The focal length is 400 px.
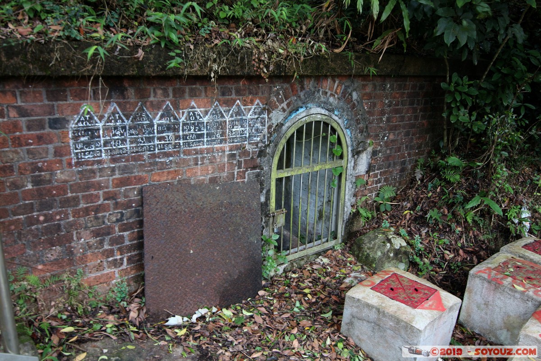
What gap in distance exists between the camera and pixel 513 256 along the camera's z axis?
4.18 metres

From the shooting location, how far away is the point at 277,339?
342 centimetres

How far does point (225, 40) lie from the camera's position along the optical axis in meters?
3.30

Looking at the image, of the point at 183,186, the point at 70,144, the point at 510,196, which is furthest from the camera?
the point at 510,196

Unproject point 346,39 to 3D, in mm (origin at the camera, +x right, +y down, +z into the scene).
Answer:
(798, -1472, 4168)

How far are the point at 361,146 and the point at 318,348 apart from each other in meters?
2.36

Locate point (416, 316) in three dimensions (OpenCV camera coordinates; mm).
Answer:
(1150, 1068, 3145)

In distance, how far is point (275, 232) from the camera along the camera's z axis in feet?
14.0

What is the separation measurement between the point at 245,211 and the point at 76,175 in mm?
1476

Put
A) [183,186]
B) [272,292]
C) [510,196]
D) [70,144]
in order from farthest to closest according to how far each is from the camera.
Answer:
1. [510,196]
2. [272,292]
3. [183,186]
4. [70,144]

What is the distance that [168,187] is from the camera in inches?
130

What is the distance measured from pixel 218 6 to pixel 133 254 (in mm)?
2209

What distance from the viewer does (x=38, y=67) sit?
2527mm

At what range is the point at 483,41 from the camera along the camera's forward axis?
4570mm

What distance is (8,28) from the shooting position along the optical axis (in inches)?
99.9

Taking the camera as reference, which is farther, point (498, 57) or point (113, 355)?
point (498, 57)

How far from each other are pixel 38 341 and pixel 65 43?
2.07m

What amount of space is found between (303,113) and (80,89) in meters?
2.07

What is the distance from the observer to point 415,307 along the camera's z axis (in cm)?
326

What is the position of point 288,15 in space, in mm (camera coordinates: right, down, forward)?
(170, -1576, 3805)

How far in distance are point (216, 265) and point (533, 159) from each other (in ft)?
15.7

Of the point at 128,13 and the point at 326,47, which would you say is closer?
the point at 128,13

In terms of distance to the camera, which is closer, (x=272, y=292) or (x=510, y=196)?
(x=272, y=292)
